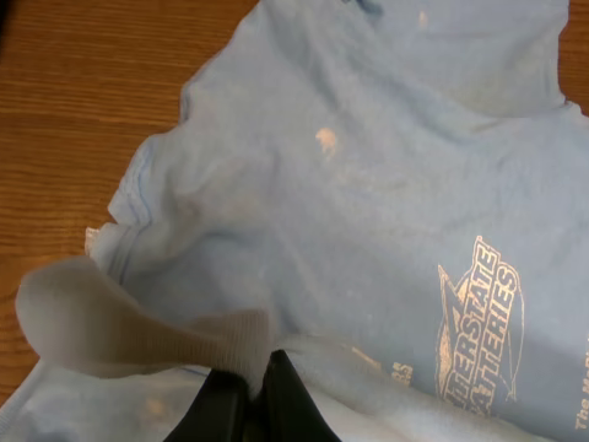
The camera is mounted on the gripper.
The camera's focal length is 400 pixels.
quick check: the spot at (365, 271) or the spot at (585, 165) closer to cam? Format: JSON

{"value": "spot at (365, 271)"}

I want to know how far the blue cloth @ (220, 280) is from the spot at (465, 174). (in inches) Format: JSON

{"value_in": 6.9}

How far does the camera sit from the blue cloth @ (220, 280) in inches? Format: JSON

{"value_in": 9.3}

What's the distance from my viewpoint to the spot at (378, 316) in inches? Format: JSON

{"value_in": 9.8}

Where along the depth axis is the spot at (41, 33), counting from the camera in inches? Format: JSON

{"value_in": 9.5}

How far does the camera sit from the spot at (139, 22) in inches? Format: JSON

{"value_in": 10.0}

